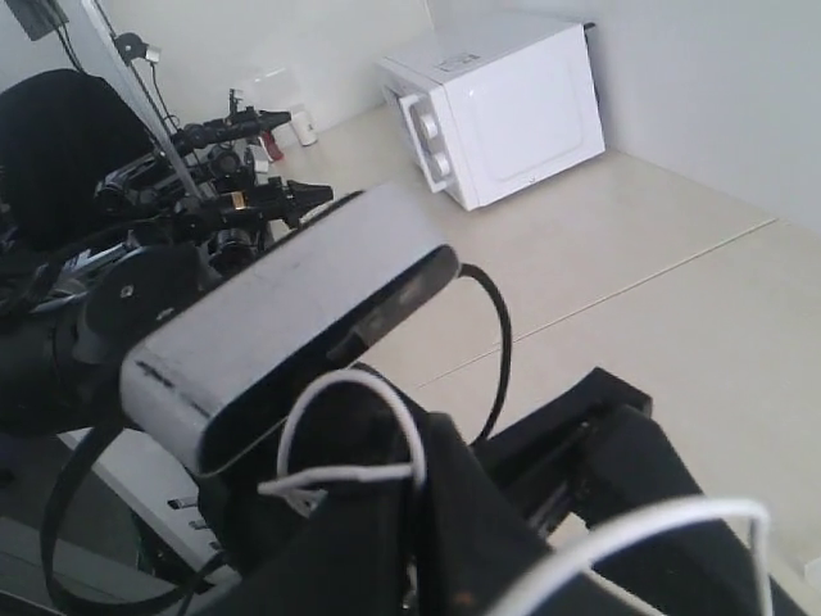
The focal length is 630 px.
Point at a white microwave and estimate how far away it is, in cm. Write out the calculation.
Pixel: (494, 109)
Opposite edges: (409, 140), (589, 58)
Size in the image = sqrt((589 - 409)^2 + (140 - 58)^2) = 198 px
Real size: about 36.2 cm
Depth = focal length * real size / size in the image = 630 * 36.2 / 198 = 115.2 cm
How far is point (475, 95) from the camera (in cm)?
109.9
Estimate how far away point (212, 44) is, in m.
1.908
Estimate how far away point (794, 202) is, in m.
0.842
